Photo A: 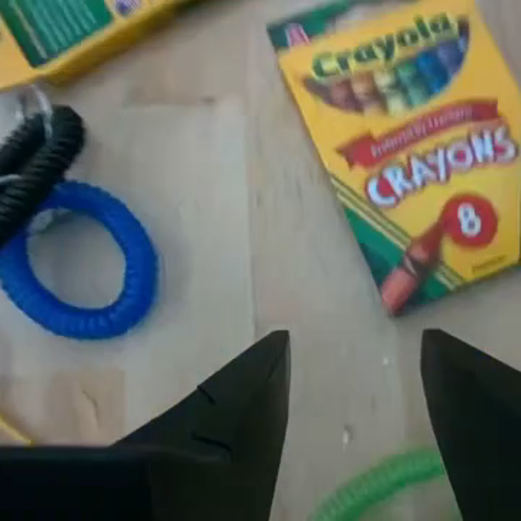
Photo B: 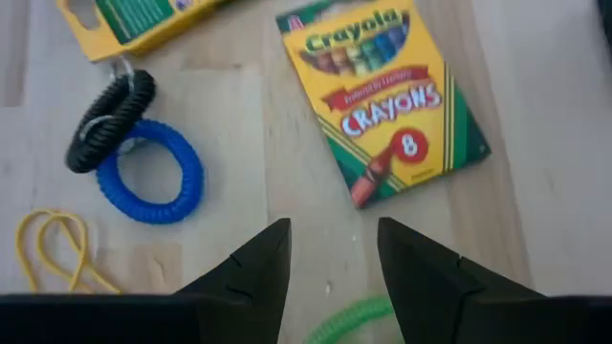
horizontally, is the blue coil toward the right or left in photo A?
left
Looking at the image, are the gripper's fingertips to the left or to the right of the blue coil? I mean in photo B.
right
